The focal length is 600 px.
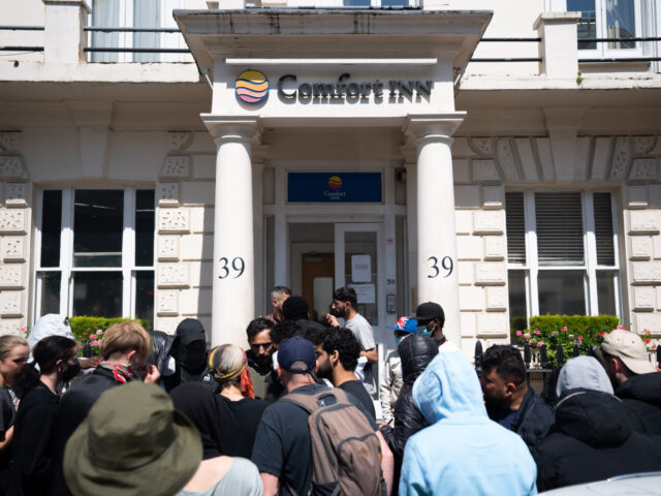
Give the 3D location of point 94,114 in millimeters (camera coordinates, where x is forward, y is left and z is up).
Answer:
(9977, 3952, 2240)

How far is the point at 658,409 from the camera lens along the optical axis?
362 cm

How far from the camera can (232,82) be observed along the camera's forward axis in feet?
27.7

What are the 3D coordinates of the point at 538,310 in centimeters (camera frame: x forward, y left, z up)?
(1041, -364, -109)

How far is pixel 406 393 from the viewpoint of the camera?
3824 mm

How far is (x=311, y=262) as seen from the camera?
11227mm

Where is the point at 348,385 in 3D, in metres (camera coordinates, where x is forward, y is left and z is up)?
(3.91, -0.12, -0.90)

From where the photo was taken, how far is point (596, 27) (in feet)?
36.5

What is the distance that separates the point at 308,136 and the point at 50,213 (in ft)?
15.3

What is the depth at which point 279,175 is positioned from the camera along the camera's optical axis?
10250 mm

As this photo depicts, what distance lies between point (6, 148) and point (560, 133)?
941 centimetres

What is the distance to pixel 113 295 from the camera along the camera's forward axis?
1028cm

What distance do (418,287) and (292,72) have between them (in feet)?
11.5

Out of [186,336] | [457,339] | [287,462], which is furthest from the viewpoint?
[457,339]

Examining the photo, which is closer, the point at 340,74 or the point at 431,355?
the point at 431,355

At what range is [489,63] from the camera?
1060 centimetres

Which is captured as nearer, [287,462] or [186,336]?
[287,462]

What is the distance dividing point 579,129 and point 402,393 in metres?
8.03

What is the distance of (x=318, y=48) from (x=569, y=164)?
486 centimetres

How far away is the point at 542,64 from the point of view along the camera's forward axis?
32.8 feet

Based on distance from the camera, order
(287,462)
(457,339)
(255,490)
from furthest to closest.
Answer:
(457,339)
(287,462)
(255,490)

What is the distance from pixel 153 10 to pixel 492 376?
9.86 metres

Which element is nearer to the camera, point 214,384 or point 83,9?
point 214,384
